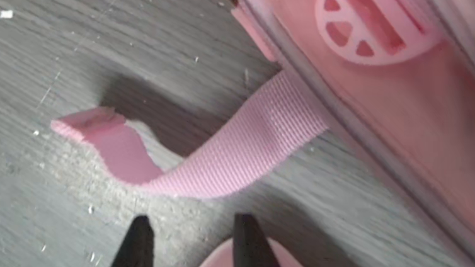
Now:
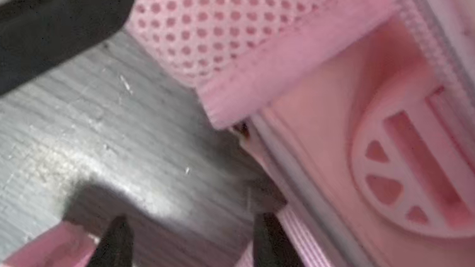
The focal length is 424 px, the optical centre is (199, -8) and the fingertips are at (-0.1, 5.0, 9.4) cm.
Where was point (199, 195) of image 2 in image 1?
[206, 79]
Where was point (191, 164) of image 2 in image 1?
[200, 54]
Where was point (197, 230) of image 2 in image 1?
[206, 108]
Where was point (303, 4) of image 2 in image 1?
out of view
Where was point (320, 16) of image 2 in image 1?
out of view
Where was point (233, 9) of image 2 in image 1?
out of view
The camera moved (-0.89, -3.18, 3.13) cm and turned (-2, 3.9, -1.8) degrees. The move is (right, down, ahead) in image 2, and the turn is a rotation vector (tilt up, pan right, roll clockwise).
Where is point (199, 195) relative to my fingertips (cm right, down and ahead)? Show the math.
In image 1: (206, 79)
Lens distortion: small
With the camera's turn undone = (206, 79) rotated by (2, -3.9, 1.8) degrees = (175, 64)
Disparity in y = 64 - 195 = -131 px
Pixels from centre = 64 - (-8) = 72 px
Depth = (focal length · move down - pixels from centre · move ahead) / disparity = (424 · (-3.18) - 72 · 3.13) / (-131) = (-1348.32 - 225.36) / (-131) = -1573.68 / (-131) = 12.0 cm
Right of the camera ≈ 0.0 cm
Down from the camera ≈ 5.4 cm
Offset = (right, down, depth) - fingertips = (0.0, 5.4, 12.0) - (-0.1, 5.0, 9.4) = (0.1, 0.4, 2.6) cm
Would closing now pinch that exact spot? no
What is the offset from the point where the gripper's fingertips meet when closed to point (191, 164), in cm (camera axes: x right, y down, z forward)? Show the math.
In image 1: (200, 54)
Lens distortion: small
With the camera's turn undone = (200, 54) rotated by (2, -3.9, 1.8) degrees = (169, 39)
Disparity in y = 39 - 164 = -125 px
Pixels from centre = 39 - (-8) = 47 px
Depth = (focal length · move down - pixels from centre · move ahead) / disparity = (424 · (-3.18) - 47 · 3.13) / (-125) = (-1348.32 - 147.11) / (-125) = -1495.43 / (-125) = 12.0 cm
Right of the camera ≈ -0.2 cm
Down from the camera ≈ 4.6 cm
Offset = (right, down, depth) - fingertips = (-0.2, 4.6, 12.0) - (-0.1, 5.0, 9.4) = (-0.1, -0.4, 2.6) cm
Would closing now pinch that exact spot? no
